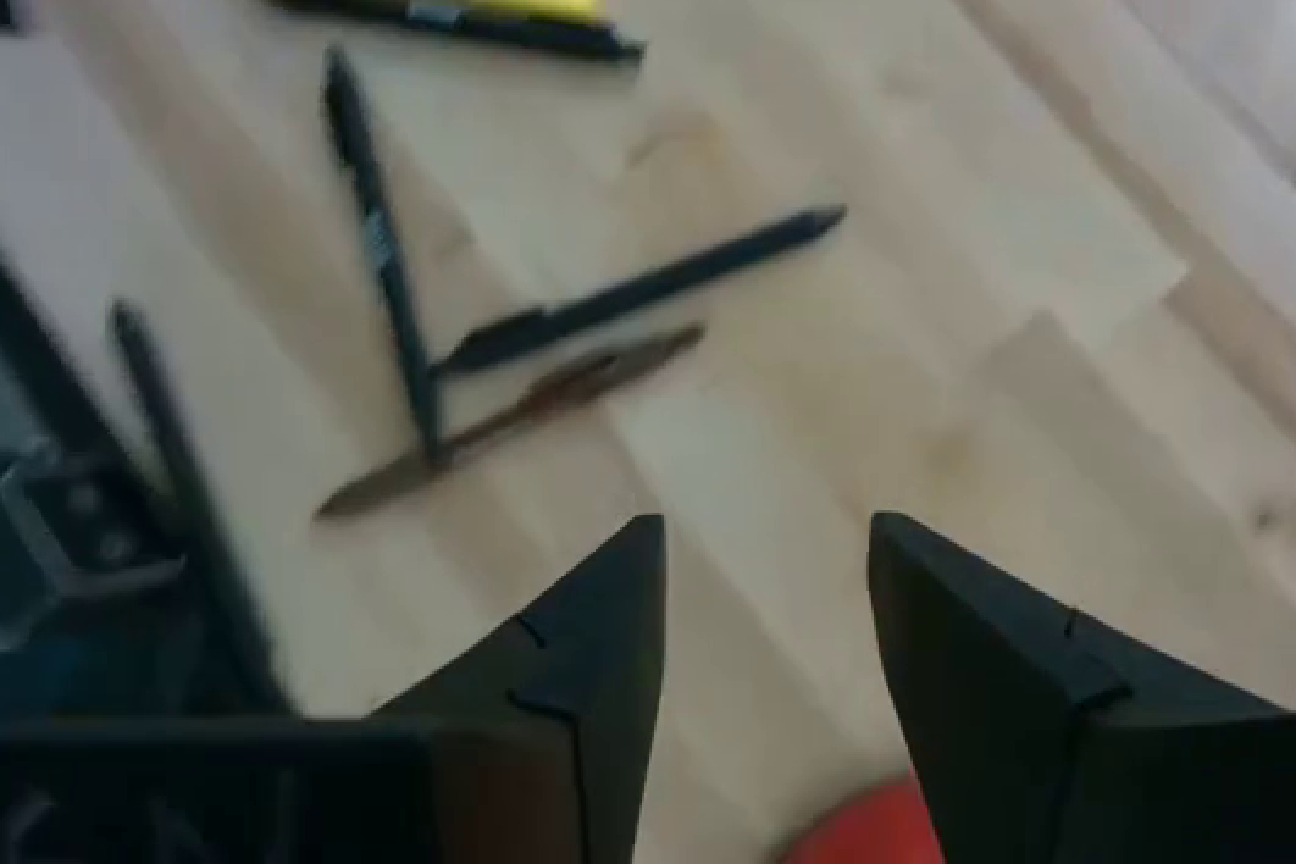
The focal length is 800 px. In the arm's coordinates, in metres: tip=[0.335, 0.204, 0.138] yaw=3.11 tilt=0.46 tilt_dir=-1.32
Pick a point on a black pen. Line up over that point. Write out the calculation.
Black pen: at (340, 86)
Going straight down, the gripper lands at: (808, 516)
Offset right in the picture ≈ -0.164 m
Offset up in the picture ≈ 0.150 m
Picture right, in the arm's axes = (cos(yaw), sin(yaw)) = (cos(3.11), sin(3.11)) = (-1.000, 0.032)
Picture up, in the arm's axes = (-sin(yaw), cos(yaw)) = (-0.032, -1.000)
Move = offset right × picture right + offset up × picture up = -0.164 × (-1.000, 0.032) + 0.150 × (-0.032, -1.000) = (0.159, -0.155) m
Goal = tip + move = (0.335, 0.204) + (0.159, -0.155) = (0.494, 0.049) m
Distance to move = √(0.159² + (-0.155)²) = 0.222 m
Lined up before the move (within 0.02 m)? 0.222 ≥ 0.02, so no
